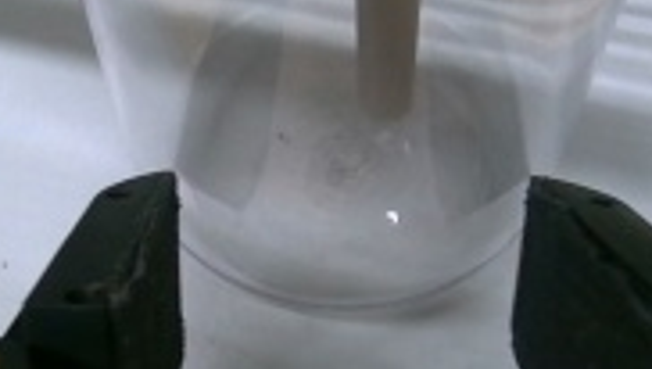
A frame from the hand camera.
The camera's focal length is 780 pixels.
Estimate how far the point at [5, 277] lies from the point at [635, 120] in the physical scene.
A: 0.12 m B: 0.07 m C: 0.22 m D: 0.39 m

A

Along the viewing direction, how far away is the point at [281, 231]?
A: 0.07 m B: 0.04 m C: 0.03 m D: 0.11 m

D

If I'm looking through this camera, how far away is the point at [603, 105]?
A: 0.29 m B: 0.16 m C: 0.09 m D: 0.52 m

B

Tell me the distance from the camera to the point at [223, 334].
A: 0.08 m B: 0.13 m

B

